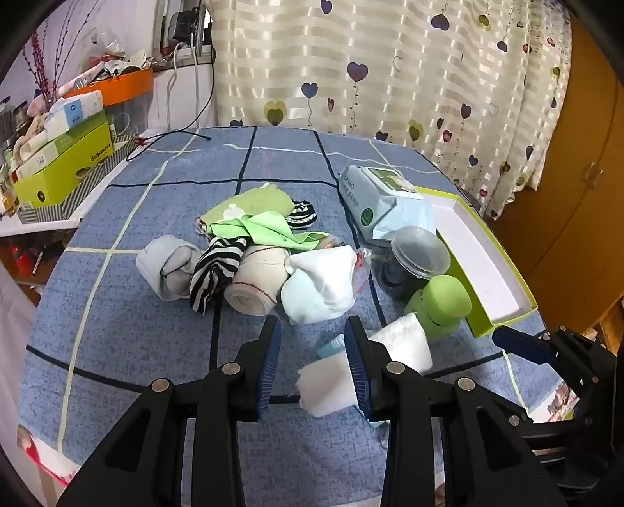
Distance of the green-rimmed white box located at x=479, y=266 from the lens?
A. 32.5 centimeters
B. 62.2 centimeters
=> A
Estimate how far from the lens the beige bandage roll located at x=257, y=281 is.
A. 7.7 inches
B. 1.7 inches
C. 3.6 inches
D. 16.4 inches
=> A
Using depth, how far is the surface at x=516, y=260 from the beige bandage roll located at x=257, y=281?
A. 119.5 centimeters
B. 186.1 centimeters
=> A
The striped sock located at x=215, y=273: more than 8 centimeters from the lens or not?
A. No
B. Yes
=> B
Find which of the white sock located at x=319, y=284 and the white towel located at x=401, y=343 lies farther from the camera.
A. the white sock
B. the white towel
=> A
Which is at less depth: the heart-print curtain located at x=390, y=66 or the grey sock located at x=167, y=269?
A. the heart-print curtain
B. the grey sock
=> B
